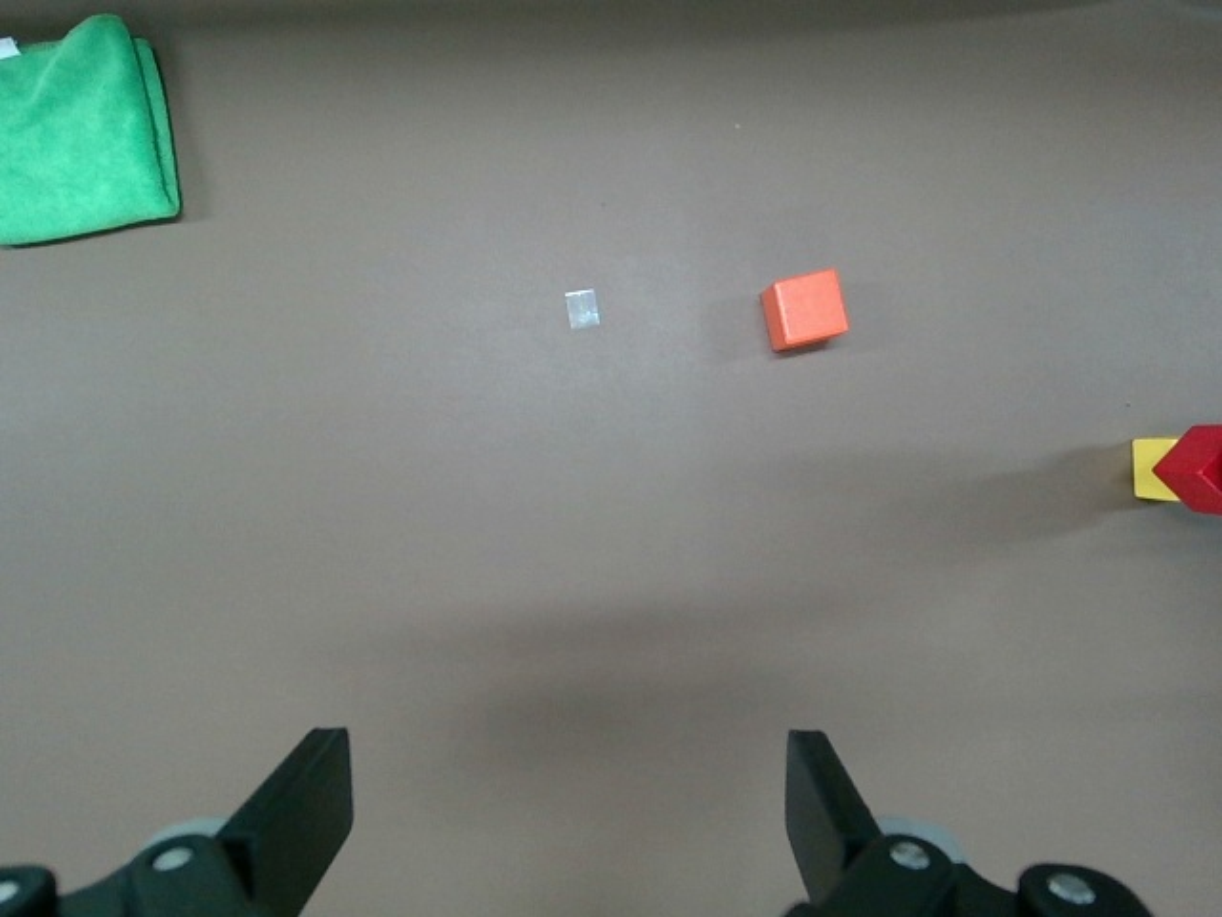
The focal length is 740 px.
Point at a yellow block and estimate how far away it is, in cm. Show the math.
Pixel: (1148, 449)
Endpoints: (1154, 438), (1156, 499)
Size in the image = sqrt((1156 - 1154)^2 + (499 - 438)^2) = 61 px
Real size ≈ 5.1 cm
Depth = focal length * real size / size in the image = 740 * 5.1 / 61 = 61.9 cm
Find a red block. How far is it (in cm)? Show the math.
Pixel: (1190, 469)
Endpoints: (1187, 430), (1187, 507)
Size in the image = 507 - 430 = 77 px
Real size ≈ 5.9 cm
Depth = focal length * real size / size in the image = 740 * 5.9 / 77 = 56.7 cm
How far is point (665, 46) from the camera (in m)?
0.602
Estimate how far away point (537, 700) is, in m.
0.622
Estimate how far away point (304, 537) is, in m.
0.614
